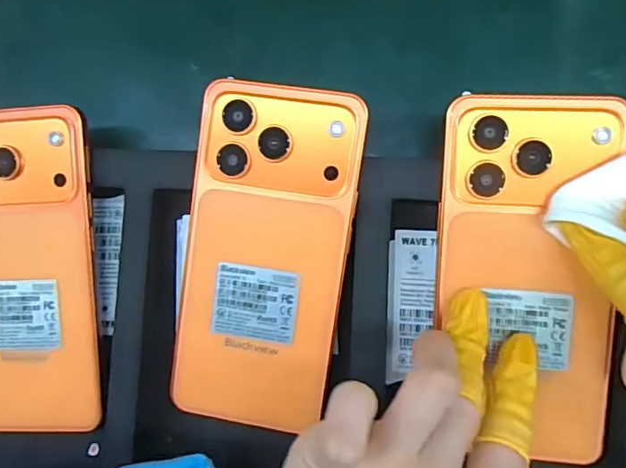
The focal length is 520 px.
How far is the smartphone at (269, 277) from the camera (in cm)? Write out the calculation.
Opposite edges: (287, 85), (247, 425)
Real size parallel to the image plane ≈ 16.3 cm
Apparent size = sqrt((287 - 247)^2 + (425 - 85)^2) = 342 px
Distance from the camera = focal length * real size / apparent size = 520 * 16.3 / 342 = 24.8 cm
